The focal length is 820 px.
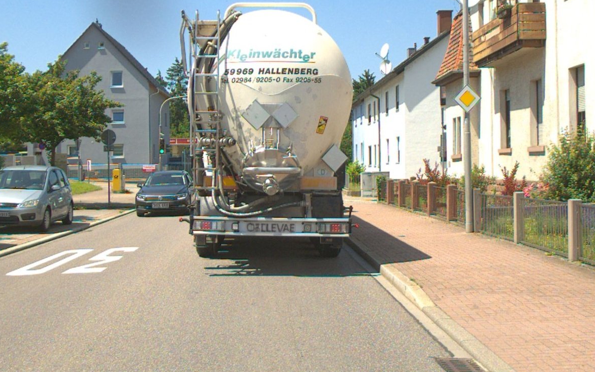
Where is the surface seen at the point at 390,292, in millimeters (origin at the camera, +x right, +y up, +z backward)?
(1146, -1257, -10132)

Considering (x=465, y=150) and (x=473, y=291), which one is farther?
(x=465, y=150)

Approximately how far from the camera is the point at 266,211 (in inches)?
468

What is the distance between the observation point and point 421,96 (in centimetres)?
4245

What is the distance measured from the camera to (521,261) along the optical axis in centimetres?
1203

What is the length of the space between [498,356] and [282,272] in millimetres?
5732

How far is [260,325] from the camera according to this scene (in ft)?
26.4

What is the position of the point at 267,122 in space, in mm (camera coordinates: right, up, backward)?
(-422, 851, -11463)

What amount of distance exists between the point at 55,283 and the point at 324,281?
3.71m

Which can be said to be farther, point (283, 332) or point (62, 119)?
point (62, 119)

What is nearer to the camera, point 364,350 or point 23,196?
point 364,350

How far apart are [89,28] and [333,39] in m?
58.1

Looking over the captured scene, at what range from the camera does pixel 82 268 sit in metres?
12.9

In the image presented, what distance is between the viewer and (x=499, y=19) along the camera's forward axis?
2260 cm

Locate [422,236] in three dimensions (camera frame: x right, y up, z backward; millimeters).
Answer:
(2517, -966, -16535)

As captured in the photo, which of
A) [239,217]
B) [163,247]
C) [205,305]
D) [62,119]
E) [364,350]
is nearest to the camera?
[364,350]

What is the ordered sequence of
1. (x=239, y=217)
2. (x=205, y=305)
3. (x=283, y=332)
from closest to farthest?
(x=283, y=332)
(x=205, y=305)
(x=239, y=217)

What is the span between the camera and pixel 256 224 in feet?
37.8

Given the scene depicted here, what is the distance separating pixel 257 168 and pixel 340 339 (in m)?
4.12

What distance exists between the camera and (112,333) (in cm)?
754

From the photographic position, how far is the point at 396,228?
18.6m

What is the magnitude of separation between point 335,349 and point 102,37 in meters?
63.2

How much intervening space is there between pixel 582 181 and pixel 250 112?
935 centimetres
